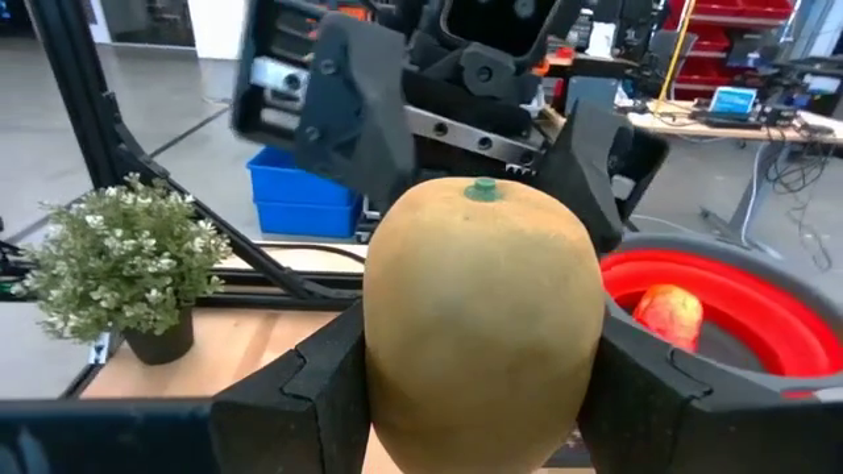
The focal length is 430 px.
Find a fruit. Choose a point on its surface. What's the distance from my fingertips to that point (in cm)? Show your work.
Where the fingertips would meet: pixel (465, 311), depth ≈ 10.9 cm
Fruit: pixel (484, 307), depth ≈ 7.0 cm
Ahead = object depth - fingertip depth = 7.0 - 10.9 = -3.9 cm
Right of the fingertips ≈ -0.1 cm
Down from the fingertips ≈ -0.7 cm
Straight-line distance = √(ahead² + right² + down²) = √((-3.9)² + (-0.1)² + (-0.7)²) = 4.0 cm
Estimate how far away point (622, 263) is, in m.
0.426
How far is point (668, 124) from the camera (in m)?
2.149
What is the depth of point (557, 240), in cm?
7.4
